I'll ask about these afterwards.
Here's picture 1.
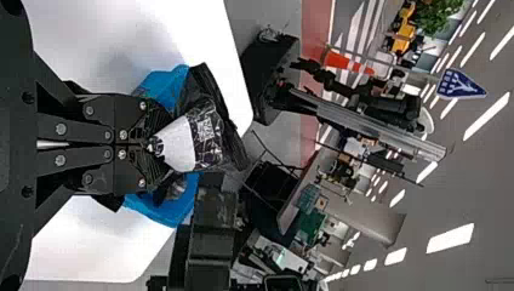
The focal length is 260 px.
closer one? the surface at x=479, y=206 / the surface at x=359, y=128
the surface at x=359, y=128

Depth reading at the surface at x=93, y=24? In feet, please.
1.1 feet

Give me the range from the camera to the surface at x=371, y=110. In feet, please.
5.9 feet

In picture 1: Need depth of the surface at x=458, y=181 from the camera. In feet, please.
14.6 feet

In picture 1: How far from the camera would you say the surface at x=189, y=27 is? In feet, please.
1.6 feet

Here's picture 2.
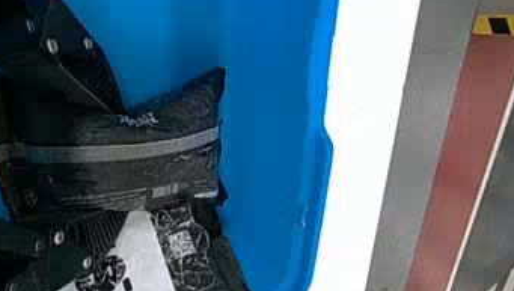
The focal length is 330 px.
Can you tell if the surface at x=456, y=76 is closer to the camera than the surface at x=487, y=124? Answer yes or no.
yes

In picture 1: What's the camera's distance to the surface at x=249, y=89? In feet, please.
6.1 feet

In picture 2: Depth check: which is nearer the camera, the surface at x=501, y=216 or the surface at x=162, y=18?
the surface at x=162, y=18

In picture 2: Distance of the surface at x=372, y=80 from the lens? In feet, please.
1.0 feet

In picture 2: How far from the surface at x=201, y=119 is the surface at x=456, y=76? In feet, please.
7.1 feet

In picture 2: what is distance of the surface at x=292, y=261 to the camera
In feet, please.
0.7 feet

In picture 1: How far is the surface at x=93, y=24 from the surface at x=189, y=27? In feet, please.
0.6 feet

